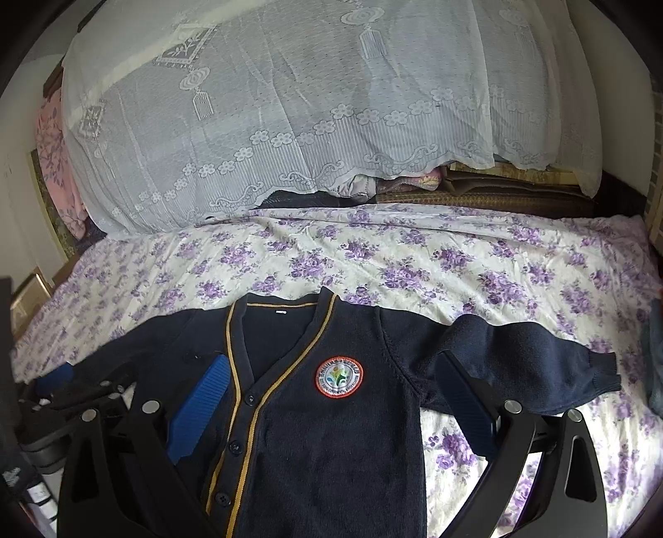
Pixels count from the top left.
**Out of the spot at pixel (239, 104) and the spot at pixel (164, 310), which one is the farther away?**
It would be the spot at pixel (239, 104).

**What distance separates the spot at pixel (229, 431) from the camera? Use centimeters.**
Close to 21.2 centimetres.

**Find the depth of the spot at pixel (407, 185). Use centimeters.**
58.6 centimetres or so.

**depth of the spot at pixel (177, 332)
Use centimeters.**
The camera is 32.8 centimetres from the spot at pixel (177, 332).

